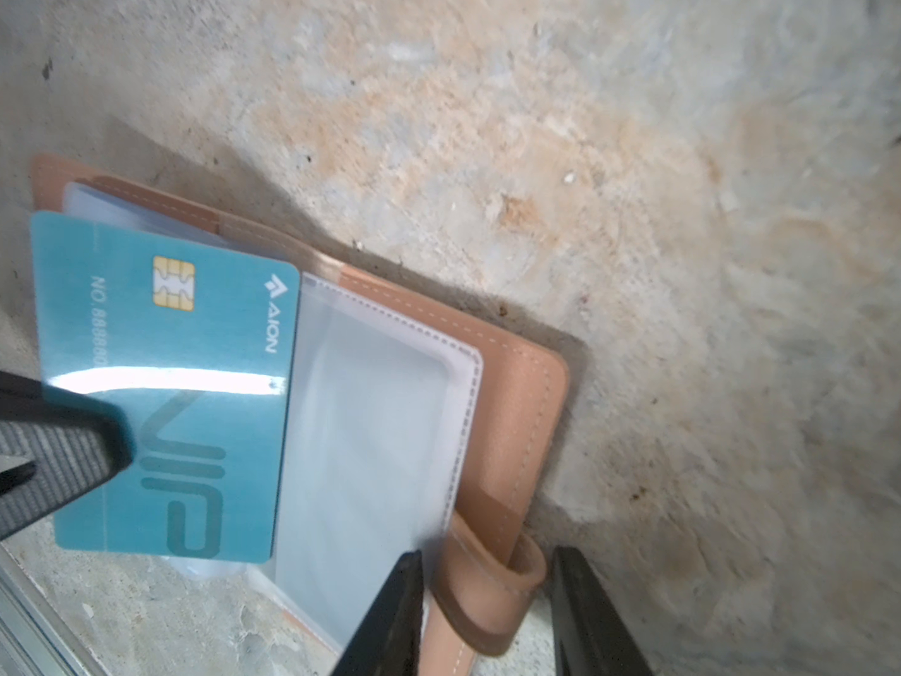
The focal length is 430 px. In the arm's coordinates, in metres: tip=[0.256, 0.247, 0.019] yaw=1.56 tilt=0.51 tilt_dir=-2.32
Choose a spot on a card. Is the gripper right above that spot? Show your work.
Card: at (165, 397)
Where the gripper would land: (492, 569)
Error right in the picture ~ -0.090 m
Error up in the picture ~ 0.030 m
Picture right, in the arm's axes = (cos(yaw), sin(yaw)) = (cos(1.56), sin(1.56)) = (0.011, 1.000)
Picture up, in the arm's axes = (-sin(yaw), cos(yaw)) = (-1.000, 0.011)
Move = error right * picture right + error up * picture up = -0.090 * (0.011, 1.000) + 0.030 * (-1.000, 0.011) = (-0.031, -0.090) m
New position = tip + move = (0.256, 0.247) + (-0.031, -0.090) = (0.225, 0.157) m
Distance to move = sqrt((-0.031)**2 + (-0.090)**2) = 0.095 m
Lined up (within 0.02 m)? 0.095 >= 0.02, so no
